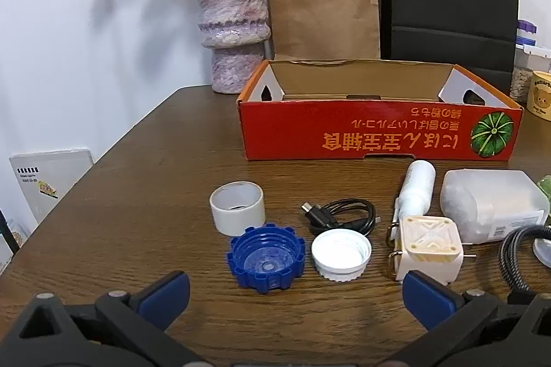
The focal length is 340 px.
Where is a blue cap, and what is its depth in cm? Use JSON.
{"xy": [266, 262], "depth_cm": 22.4}
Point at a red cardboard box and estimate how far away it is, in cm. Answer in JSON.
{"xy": [382, 134], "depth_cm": 34.6}
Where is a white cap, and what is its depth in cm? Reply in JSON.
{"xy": [340, 253], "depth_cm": 22.3}
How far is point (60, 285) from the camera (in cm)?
21.8
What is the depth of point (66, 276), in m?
0.227
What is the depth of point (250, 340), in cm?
18.6
